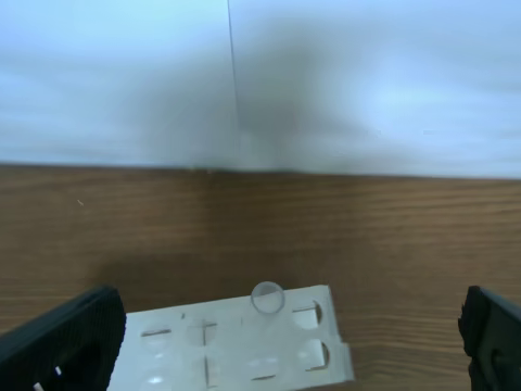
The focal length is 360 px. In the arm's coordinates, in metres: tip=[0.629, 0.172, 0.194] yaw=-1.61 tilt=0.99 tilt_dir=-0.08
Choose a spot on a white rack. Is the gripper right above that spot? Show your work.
White rack: pixel (227, 348)
Going straight down, the gripper lands at: (280, 349)
Gap right in the image ≈ -0.029 m
Gap up in the image ≈ 0.000 m
Image right, in the arm's axes = (cos(yaw), sin(yaw)) = (cos(-1.61), sin(-1.61)) = (-0.039, -0.999)
Image up, in the arm's axes = (-sin(yaw), cos(yaw)) = (0.999, -0.039)
Move = gap right × image right + gap up × image up = -0.029 × (-0.039, -0.999) + 0.000 × (0.999, -0.039) = (0.001, 0.029) m
Goal = tip + move = (0.629, 0.172) + (0.001, 0.029) = (0.630, 0.201) m
Length of the move = √(0.001² + 0.029²) = 0.029 m
Lined up (within 0.02 m)? 0.029 ≥ 0.02, so no
